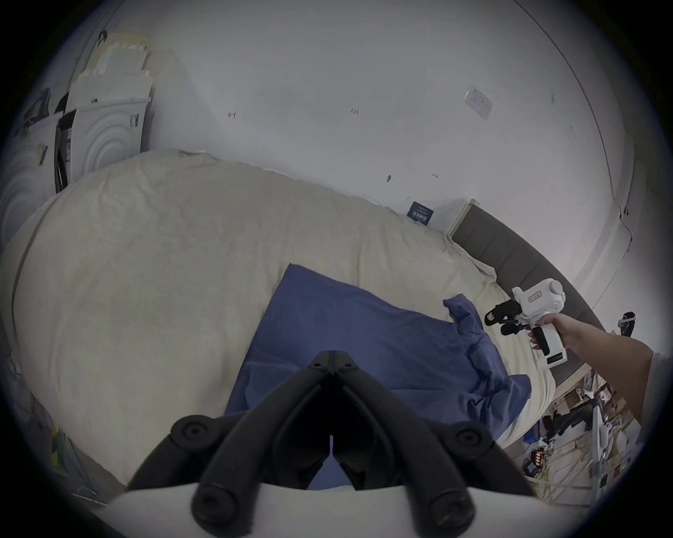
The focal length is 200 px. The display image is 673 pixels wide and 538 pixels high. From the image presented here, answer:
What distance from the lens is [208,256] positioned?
1.009ft

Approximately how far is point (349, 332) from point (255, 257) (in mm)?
220

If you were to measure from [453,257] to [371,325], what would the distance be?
2.347ft

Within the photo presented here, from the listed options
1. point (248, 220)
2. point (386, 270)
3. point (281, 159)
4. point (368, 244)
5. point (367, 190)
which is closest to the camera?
point (248, 220)

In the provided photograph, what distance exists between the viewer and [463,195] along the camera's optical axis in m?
1.152

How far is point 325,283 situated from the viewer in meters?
0.372

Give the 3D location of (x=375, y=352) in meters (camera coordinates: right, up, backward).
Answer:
(0.063, -0.133, -0.298)

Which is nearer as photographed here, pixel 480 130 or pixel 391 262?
pixel 391 262

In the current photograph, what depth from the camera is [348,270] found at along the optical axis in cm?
44.0

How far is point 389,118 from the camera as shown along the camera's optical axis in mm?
862

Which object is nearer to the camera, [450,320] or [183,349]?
[183,349]

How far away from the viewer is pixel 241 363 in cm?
20.6

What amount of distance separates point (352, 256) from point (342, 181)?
753 millimetres

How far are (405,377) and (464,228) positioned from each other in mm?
1206

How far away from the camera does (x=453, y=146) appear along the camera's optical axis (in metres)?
0.948

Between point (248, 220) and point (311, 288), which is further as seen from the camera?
point (248, 220)

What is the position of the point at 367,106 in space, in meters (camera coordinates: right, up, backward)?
(0.163, 0.875, -0.820)

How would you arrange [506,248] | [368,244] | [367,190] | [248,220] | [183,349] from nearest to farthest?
[183,349]
[248,220]
[368,244]
[506,248]
[367,190]

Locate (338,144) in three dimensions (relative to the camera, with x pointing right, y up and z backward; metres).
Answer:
(0.010, 0.684, -0.947)

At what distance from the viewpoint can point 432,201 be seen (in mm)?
1177

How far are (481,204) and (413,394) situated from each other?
4.971 ft

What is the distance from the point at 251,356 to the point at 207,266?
0.177 m

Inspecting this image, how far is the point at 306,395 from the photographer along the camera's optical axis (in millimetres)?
70
